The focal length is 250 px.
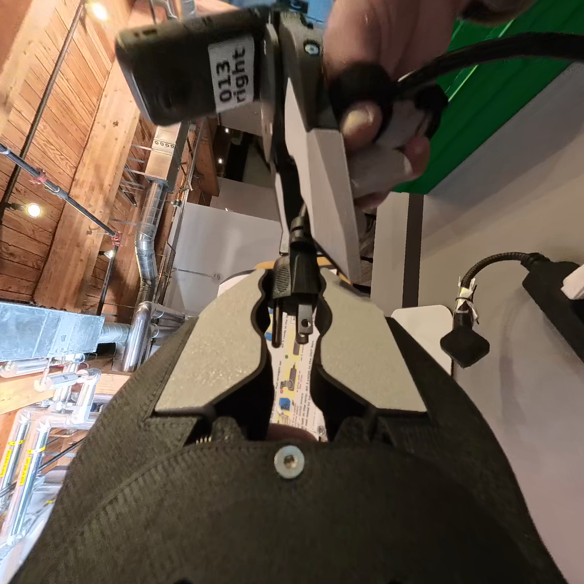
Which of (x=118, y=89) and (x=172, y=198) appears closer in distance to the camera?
(x=118, y=89)

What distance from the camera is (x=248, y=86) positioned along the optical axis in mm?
169

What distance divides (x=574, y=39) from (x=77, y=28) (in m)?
3.999

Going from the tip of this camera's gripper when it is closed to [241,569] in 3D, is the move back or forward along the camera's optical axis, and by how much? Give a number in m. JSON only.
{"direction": "back", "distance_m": 0.105}

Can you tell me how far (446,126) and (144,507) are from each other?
0.465 m

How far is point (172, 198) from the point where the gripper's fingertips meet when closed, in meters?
4.587

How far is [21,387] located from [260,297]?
8.791 feet

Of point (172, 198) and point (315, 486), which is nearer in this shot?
point (315, 486)

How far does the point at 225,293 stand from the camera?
105 millimetres

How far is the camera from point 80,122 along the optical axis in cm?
261.3

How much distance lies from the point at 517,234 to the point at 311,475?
385 millimetres

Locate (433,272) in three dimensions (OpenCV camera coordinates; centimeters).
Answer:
(24.8, -3.4, 42.8)

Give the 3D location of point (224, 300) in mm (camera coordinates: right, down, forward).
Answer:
(-28, 3, 101)

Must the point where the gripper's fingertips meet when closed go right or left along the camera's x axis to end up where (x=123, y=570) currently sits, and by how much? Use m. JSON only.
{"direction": "left", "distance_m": 0.026}

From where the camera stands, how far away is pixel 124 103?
9.414ft

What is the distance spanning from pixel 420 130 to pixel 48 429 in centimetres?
305.3

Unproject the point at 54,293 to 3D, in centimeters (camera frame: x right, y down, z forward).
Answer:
(-235.4, 1.1, 242.7)

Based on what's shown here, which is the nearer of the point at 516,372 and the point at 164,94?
the point at 164,94

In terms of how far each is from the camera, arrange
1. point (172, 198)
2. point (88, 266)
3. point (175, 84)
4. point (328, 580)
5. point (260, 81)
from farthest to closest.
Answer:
point (172, 198) → point (88, 266) → point (260, 81) → point (175, 84) → point (328, 580)

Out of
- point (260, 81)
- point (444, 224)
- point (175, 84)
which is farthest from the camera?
point (444, 224)

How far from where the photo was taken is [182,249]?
4.599 m

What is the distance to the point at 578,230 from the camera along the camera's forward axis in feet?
0.790

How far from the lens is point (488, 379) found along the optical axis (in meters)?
0.303

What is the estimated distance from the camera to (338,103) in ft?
0.377

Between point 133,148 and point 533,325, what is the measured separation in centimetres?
467.0

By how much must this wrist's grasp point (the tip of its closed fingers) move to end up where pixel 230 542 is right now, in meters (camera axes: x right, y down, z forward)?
(-0.010, 0.051, -0.103)

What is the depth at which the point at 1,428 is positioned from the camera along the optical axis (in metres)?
2.177
